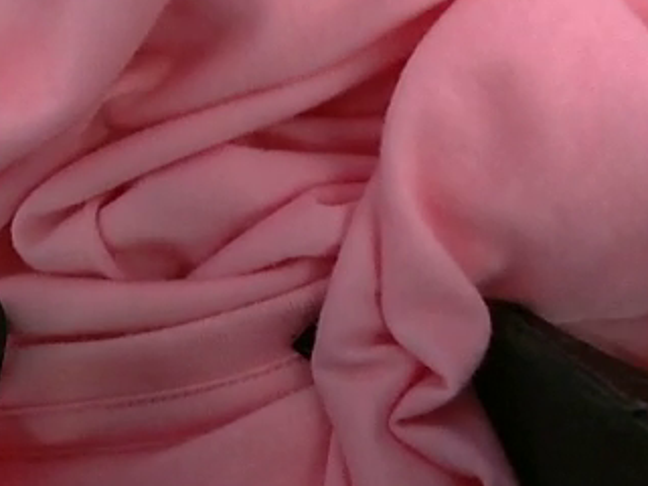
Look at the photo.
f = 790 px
How much distance separates the camera from the t-shirt at (205,84)?
Answer: 0.127 m.
Looking at this photo, what's the depth of pixel (71,9)?
Answer: 0.117 m.
How far does pixel (578,480) lie from the point of view of this shot?
Answer: 0.105 m.
